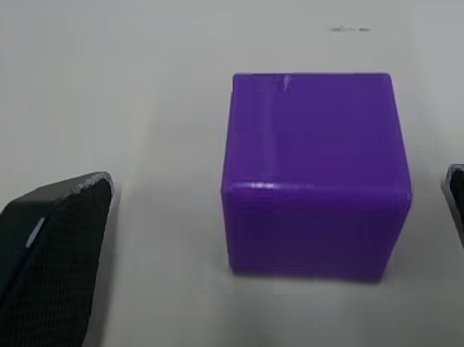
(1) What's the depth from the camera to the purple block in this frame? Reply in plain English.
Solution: Maybe 0.080 metres.
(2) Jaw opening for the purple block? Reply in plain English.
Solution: Around 0.030 metres, I'd say.
